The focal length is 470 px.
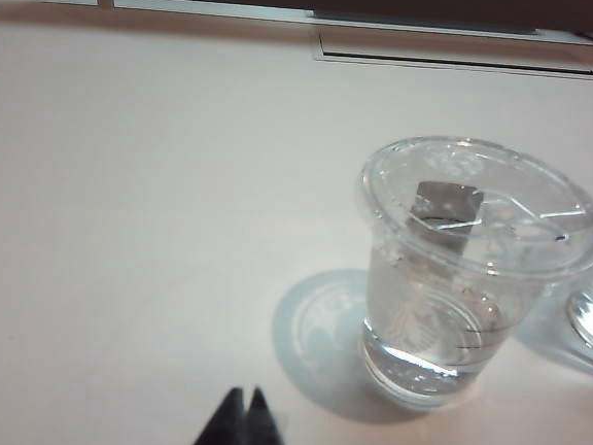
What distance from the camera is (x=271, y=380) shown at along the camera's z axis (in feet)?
0.788

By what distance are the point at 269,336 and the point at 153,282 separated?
8.1cm

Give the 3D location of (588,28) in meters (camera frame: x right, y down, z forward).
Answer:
(0.465, -0.309, 0.748)

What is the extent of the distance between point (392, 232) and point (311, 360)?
110mm

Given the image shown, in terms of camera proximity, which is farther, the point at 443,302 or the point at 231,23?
the point at 231,23

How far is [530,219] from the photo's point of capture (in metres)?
0.195

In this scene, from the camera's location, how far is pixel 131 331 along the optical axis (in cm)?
25.7

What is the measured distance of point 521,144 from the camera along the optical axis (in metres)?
0.471

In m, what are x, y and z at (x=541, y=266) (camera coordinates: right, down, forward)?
(0.089, 0.016, 0.171)

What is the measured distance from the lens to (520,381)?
25.1 cm

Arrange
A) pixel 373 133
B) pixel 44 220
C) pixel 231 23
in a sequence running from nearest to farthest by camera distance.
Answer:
pixel 44 220 < pixel 373 133 < pixel 231 23

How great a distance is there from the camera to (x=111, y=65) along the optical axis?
0.547m

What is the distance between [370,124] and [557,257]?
328 millimetres

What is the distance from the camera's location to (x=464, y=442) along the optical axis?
22.3 cm

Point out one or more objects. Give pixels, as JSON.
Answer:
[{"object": "short wide clear cup", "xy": [473, 279]}]

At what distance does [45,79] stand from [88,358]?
1.243 feet

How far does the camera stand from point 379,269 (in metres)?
0.200

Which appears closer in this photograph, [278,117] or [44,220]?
[44,220]
